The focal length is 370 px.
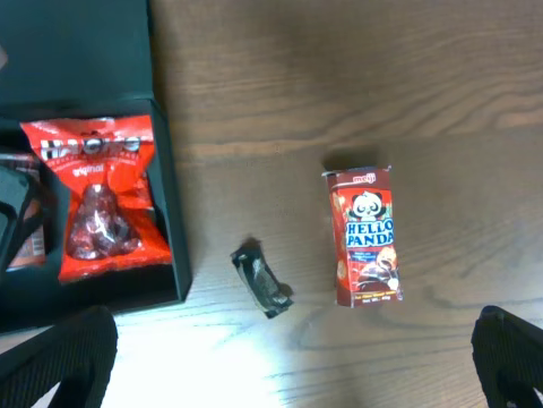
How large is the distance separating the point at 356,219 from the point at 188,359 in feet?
0.774

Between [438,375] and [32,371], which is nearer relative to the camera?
[32,371]

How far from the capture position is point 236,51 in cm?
40.6

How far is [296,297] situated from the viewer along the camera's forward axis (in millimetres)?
416

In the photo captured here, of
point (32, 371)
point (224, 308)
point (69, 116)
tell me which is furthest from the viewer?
point (224, 308)

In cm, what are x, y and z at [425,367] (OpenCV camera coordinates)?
(18.8, 19.9, 43.5)

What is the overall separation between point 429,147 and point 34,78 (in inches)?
16.08

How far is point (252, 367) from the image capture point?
411 mm

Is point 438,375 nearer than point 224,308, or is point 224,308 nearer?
point 224,308

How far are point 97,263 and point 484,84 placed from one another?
0.485 m

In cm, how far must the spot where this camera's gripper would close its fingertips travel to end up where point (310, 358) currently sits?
35.6

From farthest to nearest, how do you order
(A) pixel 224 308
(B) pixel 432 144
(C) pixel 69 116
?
(B) pixel 432 144 → (A) pixel 224 308 → (C) pixel 69 116

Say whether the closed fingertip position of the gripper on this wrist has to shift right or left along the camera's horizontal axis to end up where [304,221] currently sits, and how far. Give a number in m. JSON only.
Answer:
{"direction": "right", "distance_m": 0.033}

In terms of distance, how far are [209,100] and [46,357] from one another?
0.361m

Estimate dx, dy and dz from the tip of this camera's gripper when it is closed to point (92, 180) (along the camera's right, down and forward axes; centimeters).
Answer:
(-16.7, -5.5, 24.5)

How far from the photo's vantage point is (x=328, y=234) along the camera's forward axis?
41.9cm

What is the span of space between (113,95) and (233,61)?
0.477 feet

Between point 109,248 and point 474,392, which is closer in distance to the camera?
point 109,248

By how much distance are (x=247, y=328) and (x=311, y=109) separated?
10.06 inches

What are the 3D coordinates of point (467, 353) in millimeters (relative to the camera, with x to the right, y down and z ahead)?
(245, 185, 441)

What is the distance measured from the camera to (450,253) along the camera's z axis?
438 mm

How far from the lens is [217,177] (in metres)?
0.405

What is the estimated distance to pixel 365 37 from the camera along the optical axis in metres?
0.424

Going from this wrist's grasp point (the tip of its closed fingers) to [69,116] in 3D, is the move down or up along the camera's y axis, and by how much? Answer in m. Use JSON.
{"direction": "up", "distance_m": 0.111}

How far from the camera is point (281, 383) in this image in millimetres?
414

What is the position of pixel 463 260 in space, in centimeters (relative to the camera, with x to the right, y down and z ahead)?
(23.8, 6.9, 44.0)

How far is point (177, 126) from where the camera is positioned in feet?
1.311
